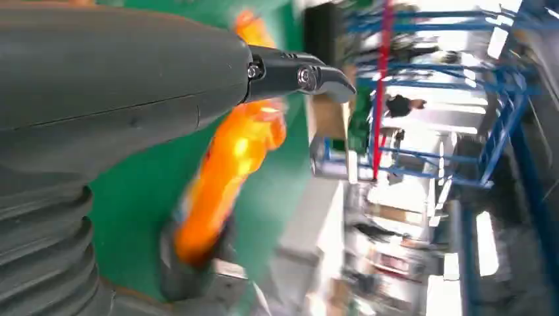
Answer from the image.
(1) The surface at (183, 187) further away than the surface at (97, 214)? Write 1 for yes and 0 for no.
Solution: 1
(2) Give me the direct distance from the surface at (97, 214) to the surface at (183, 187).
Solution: 5.9 inches.
